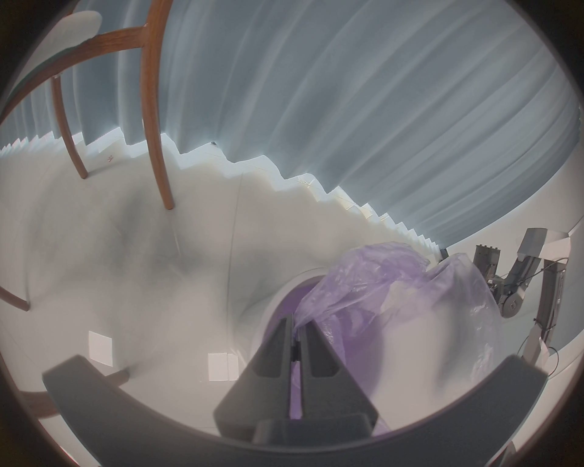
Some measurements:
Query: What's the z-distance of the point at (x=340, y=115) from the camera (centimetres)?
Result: 36.4 centimetres
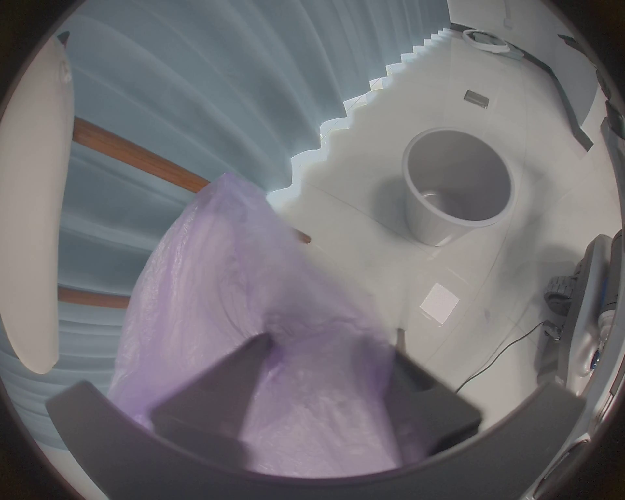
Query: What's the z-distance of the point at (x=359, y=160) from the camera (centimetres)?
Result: 58.5 centimetres
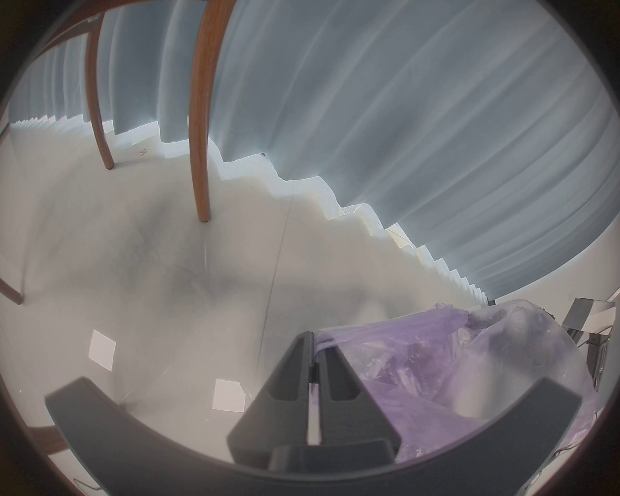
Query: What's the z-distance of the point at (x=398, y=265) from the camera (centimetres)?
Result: 60.6 centimetres
